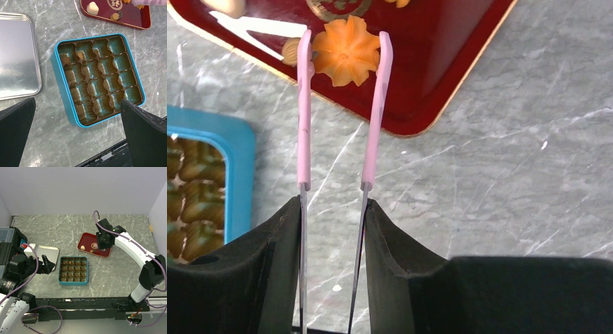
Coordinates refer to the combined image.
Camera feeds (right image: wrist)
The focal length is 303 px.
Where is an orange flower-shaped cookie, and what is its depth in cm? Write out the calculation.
Location: (346, 50)
Edge pixels: (344, 20), (347, 84)
Span in pixels = √((347 − 344)² + (84 − 20)²) = 64 px
Physical span ≈ 3.8 cm
Distance = focal length × physical span / span in pixels = 303 × 3.8 / 64 = 18.0 cm
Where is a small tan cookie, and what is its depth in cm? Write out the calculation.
Location: (289, 50)
Edge pixels: (288, 64), (291, 38)
Span in pixels = √((291 − 288)² + (64 − 38)²) = 26 px
Physical span ≈ 2.0 cm
Distance = focal length × physical span / span in pixels = 303 × 2.0 / 26 = 23.3 cm
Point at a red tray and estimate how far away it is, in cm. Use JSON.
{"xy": [449, 56], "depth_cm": 25.1}
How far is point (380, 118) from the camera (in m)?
0.15
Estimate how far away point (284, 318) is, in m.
0.10
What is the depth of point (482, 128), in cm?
27.5
